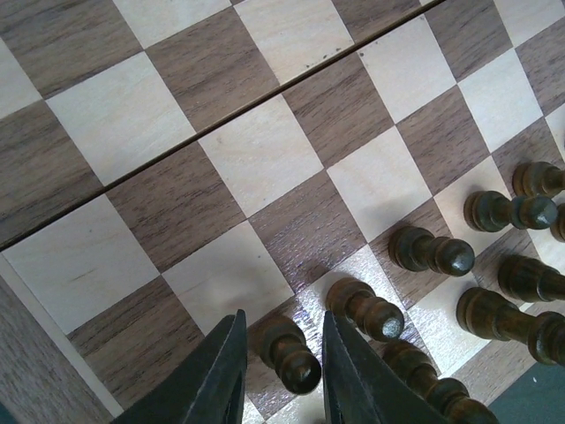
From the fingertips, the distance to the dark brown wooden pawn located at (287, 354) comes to 0.5cm.
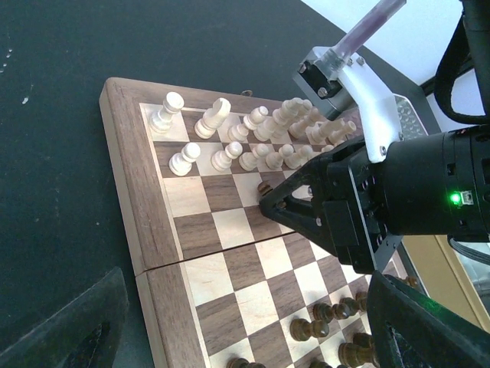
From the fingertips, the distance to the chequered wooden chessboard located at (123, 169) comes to 13.8cm.
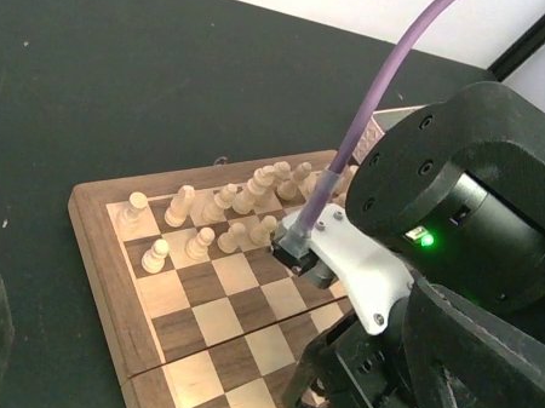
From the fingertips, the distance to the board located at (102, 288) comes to 24.1cm.
